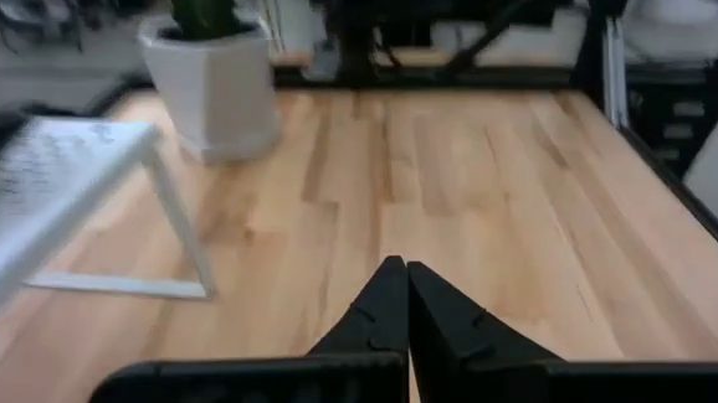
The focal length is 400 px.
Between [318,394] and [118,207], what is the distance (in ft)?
1.521

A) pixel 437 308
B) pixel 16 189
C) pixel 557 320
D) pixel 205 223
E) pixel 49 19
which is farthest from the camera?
pixel 49 19

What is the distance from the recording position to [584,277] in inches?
13.15

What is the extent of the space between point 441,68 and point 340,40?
16.8 centimetres

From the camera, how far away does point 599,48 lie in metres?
0.583

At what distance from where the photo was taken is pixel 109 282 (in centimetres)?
34.6

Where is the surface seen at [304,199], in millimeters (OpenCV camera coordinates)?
(-57, -3, 430)

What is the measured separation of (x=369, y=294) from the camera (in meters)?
0.082

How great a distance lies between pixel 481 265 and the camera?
1.147 ft

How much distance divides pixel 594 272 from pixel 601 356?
0.083 m

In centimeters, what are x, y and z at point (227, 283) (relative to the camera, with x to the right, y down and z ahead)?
(-11.1, 7.0, 34.5)

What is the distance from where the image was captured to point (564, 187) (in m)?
0.430

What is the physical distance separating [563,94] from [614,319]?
1.373 feet

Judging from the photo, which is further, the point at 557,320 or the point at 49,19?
the point at 49,19

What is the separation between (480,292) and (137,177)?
1.296ft

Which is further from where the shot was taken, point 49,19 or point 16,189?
point 49,19

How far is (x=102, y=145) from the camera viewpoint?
0.226 metres

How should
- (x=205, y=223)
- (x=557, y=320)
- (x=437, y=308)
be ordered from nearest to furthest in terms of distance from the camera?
(x=437, y=308) → (x=557, y=320) → (x=205, y=223)

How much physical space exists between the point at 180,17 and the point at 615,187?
49.2cm

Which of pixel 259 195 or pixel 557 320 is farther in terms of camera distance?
pixel 259 195

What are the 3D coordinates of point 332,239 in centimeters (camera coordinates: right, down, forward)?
(-2.5, 3.6, 38.1)

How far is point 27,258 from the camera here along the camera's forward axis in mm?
166

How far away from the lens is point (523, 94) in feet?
2.010
